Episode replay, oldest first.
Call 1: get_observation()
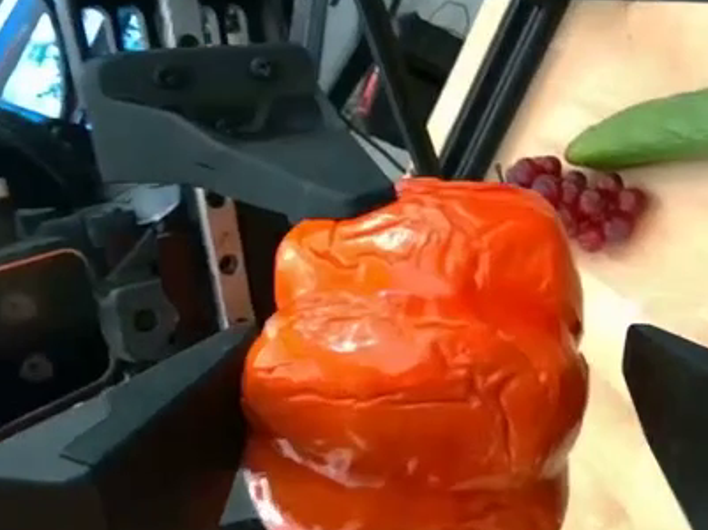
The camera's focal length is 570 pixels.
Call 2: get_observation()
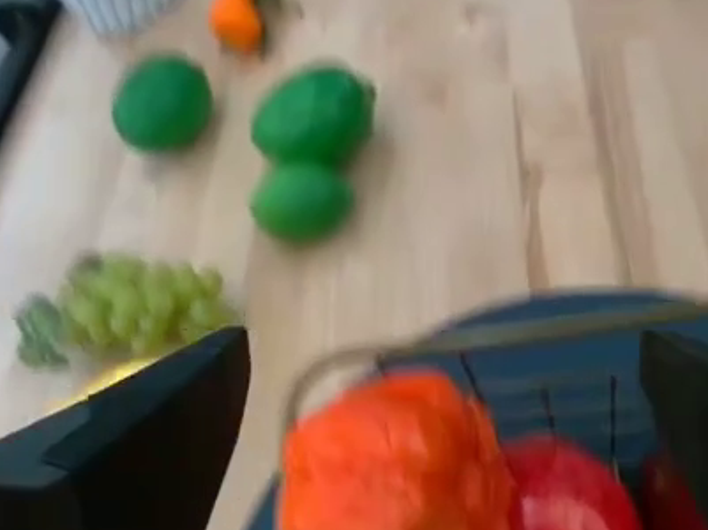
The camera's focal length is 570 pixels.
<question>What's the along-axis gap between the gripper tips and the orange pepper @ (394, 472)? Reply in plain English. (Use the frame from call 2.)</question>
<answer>1.2 inches forward.</answer>
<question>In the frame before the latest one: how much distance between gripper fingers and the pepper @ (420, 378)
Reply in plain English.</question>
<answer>Approximately 1.1 inches.</answer>
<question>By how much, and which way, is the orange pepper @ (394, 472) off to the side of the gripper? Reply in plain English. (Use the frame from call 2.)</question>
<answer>Around 0.3 inches left.</answer>
